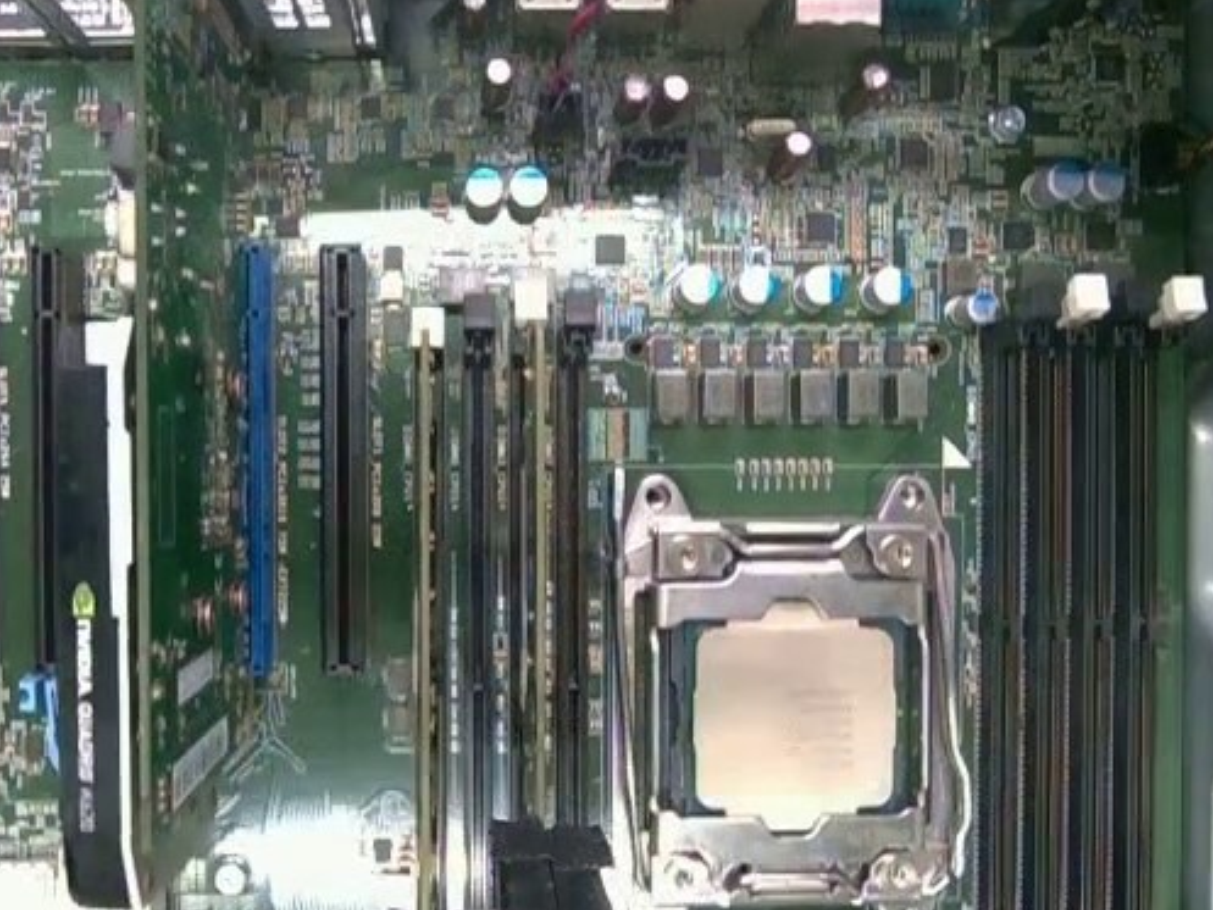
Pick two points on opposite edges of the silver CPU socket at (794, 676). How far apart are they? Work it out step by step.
True size ≈ 8.3 cm
Endpoints: (792, 521), (798, 901)
Size in pixels = sqrt((798 - 792)^2 + (901 - 521)^2) = 380 px
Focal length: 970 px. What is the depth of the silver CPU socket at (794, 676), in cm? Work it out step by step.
Distance = focal length * true size / size in pixels = 970 * 8.3 / 380 = 21.2 cm
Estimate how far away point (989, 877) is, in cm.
21.1
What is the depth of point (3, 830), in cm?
21.0
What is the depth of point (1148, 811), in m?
0.211
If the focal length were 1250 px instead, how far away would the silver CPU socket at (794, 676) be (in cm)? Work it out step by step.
Distance = focal length * true size / size in pixels = 1250 * 8.3 / 380 = 27.3 cm
